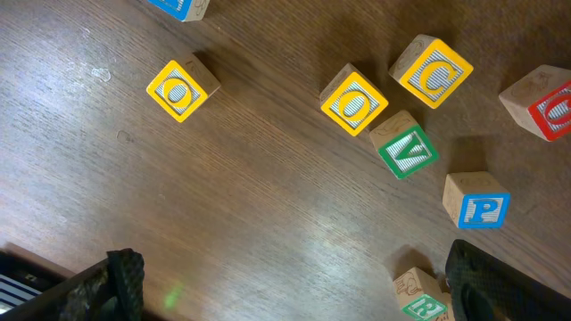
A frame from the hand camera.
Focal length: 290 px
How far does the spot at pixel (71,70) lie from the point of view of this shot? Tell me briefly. Looks like 216 millimeters.
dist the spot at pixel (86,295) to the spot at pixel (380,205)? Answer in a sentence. The distance is about 219 millimeters.
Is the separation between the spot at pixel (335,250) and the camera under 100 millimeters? No
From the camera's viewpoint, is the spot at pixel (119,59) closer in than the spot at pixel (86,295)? No
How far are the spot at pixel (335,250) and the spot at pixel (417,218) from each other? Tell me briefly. Approximately 79 millimeters.
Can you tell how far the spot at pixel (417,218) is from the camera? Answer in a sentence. It's 248 millimeters away.
